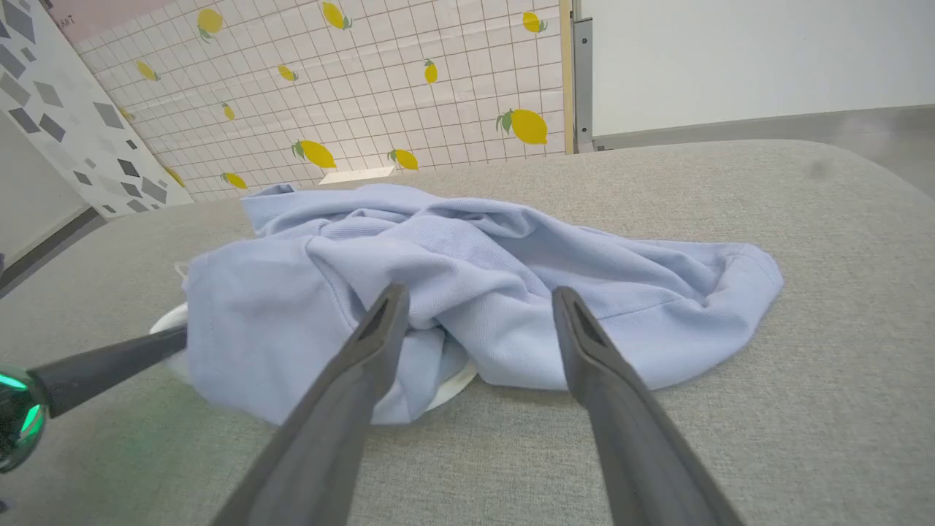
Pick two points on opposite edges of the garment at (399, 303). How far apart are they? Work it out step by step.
Real size ≈ 30.8 cm
Endpoints: (188, 303), (770, 303)
Size in the image = 770 - 188 = 582 px
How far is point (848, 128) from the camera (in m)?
0.89
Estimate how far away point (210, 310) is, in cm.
16.8
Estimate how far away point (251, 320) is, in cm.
16.7
